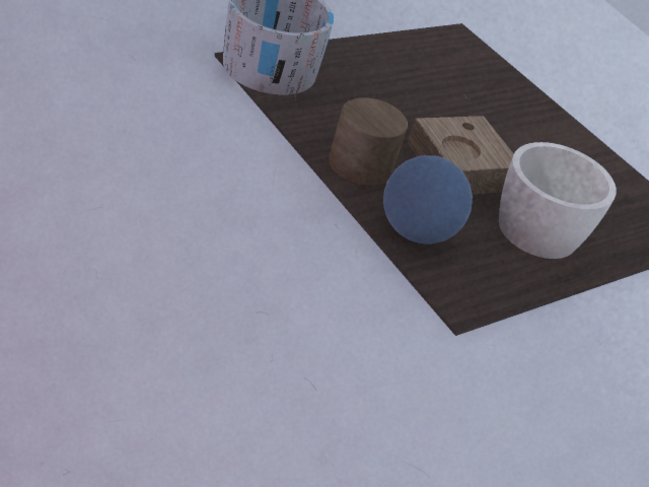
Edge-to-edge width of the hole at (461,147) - 2.9 cm
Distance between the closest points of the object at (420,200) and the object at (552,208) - 3.1 cm
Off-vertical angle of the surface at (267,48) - 2°
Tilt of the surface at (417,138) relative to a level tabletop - 90°
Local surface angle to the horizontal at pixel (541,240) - 78°
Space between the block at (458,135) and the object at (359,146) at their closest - 2.6 cm
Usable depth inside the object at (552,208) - 4.3 cm
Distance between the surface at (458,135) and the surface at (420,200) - 12.5 cm
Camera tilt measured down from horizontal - 40°
